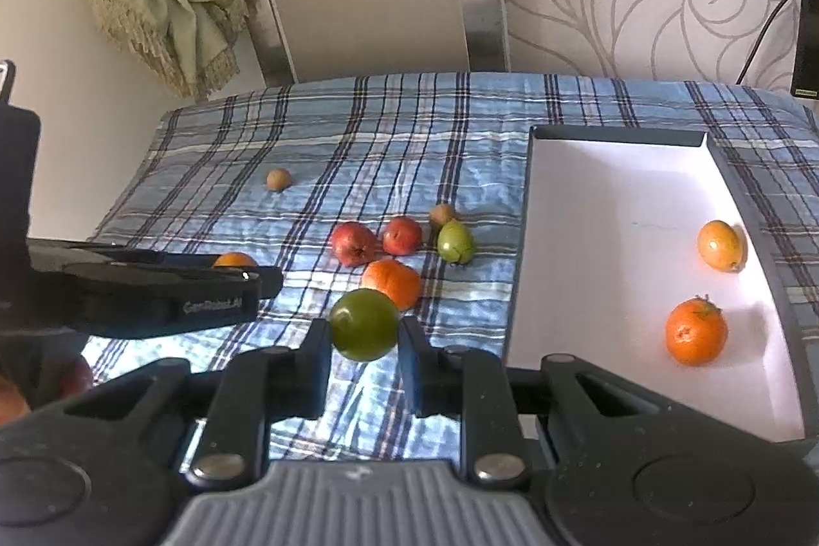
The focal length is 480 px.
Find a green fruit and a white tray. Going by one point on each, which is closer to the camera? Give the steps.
Green fruit: at (365, 317), depth ~ 13.6 cm
White tray: at (619, 204), depth ~ 34.9 cm
Compare the depths: 13.6 < 34.9
Closer to the camera: green fruit
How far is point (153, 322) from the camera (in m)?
0.153
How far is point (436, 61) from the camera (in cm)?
66.7
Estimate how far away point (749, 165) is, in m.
0.349
